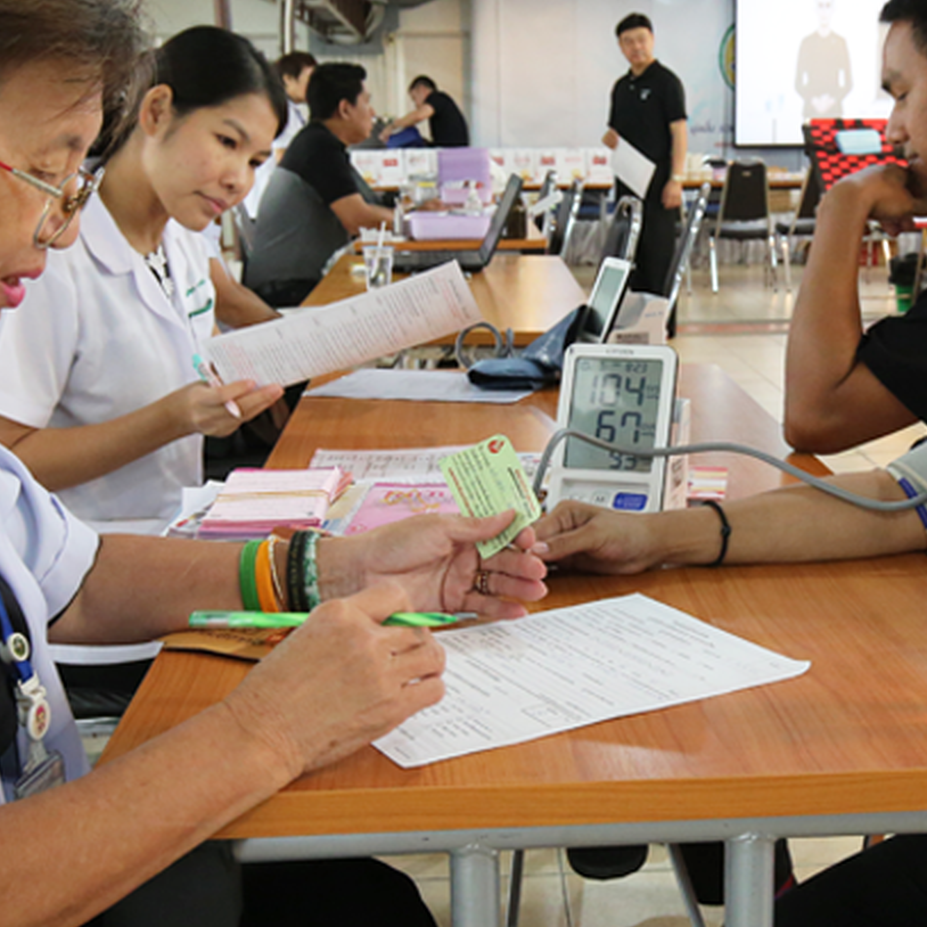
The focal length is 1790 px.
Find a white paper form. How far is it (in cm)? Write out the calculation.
Position in the image: (575, 675)
Opposite edges: (379, 743), (807, 666)
Size in the image = √((807 − 379)² + (743 − 666)²) = 435 px
Actual size ≈ 26.1 cm
Distance = focal length × actual size ÷ size in the image = 1790 × 26.1 ÷ 435 = 107.4 cm
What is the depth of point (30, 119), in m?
0.94
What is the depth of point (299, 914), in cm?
115.2
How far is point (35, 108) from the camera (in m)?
0.94
